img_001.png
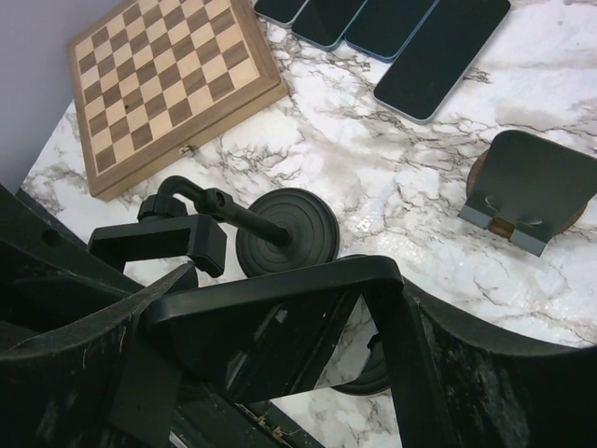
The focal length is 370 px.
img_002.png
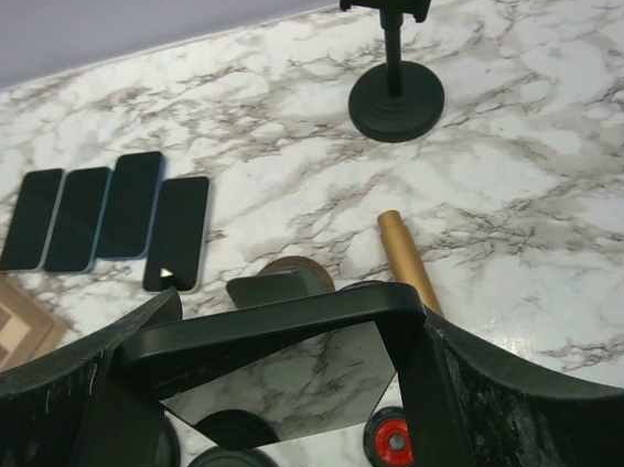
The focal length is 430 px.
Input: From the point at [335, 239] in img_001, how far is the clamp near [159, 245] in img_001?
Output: Roughly 7.9 inches.
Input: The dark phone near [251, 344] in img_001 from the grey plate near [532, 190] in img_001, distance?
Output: Roughly 9.4 inches.
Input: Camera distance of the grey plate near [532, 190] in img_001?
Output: Roughly 10.0 inches.
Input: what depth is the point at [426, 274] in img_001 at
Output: Roughly 13.1 inches.
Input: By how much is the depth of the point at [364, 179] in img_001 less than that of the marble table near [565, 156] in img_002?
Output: 3.4 inches.
